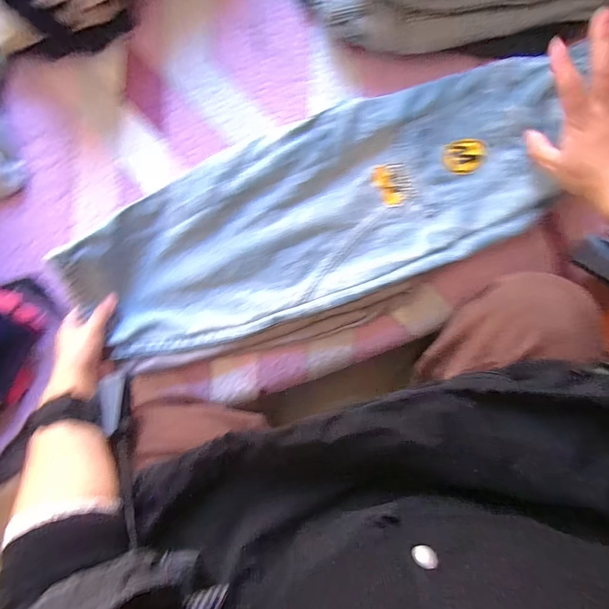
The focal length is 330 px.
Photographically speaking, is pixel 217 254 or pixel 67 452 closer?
pixel 67 452

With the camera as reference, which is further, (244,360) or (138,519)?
(244,360)

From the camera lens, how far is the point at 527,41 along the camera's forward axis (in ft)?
1.520

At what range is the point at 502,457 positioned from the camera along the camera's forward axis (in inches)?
12.21

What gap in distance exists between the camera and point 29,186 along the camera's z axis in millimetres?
495

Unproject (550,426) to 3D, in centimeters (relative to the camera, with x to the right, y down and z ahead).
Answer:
(22.1, 11.0, 29.9)

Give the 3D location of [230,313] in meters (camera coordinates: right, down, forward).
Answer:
(-0.105, 0.012, 0.458)

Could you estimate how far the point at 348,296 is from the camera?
0.439 metres

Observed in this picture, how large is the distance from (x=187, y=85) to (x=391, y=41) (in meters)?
0.306

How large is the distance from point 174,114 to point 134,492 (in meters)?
0.505

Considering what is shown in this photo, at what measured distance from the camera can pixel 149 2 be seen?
487mm

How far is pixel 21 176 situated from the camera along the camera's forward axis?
1.605 ft

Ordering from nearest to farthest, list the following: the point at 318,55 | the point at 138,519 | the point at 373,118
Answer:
the point at 138,519 → the point at 373,118 → the point at 318,55

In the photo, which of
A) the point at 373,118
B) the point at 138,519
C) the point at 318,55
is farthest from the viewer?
the point at 318,55

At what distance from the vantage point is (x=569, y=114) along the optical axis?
0.343m

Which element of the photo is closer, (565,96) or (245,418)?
(565,96)

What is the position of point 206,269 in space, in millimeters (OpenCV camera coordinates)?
(-138, -49, 457)

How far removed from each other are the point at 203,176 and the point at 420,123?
30.2 centimetres

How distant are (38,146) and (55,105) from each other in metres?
0.068

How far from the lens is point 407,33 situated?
459 millimetres

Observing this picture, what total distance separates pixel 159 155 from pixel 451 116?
1.386 feet

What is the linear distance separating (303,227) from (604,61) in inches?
13.70

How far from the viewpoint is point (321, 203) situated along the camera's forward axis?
0.449 meters
